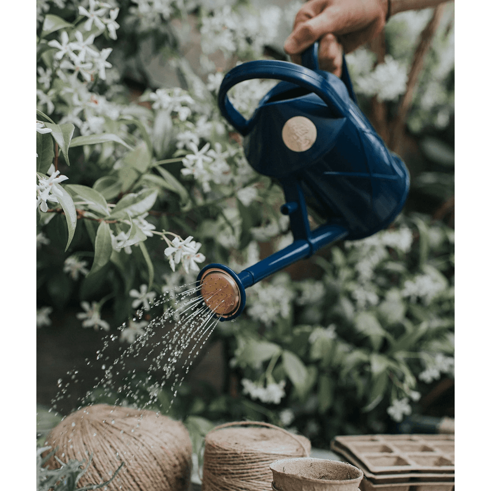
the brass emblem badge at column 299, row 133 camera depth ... 59.8 centimetres
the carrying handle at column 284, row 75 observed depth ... 56.7 centimetres
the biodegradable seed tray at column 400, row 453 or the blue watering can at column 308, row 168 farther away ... the biodegradable seed tray
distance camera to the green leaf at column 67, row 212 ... 52.8 centimetres
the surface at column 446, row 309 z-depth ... 104.9 centimetres
